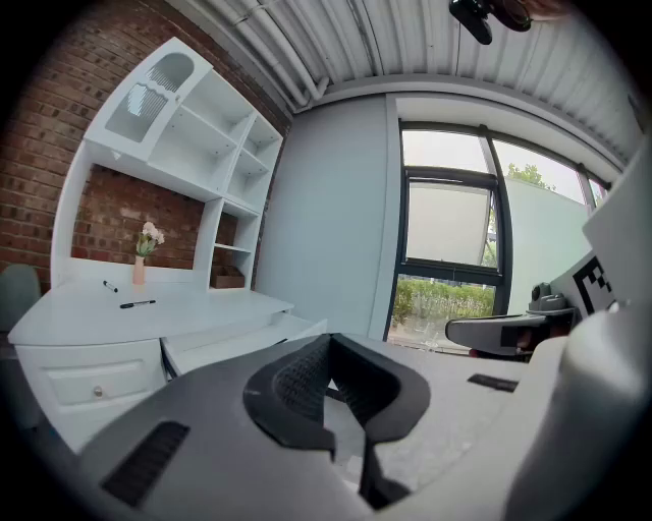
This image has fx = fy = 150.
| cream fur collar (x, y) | No cream fur collar in this image. |
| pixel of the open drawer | (246, 340) |
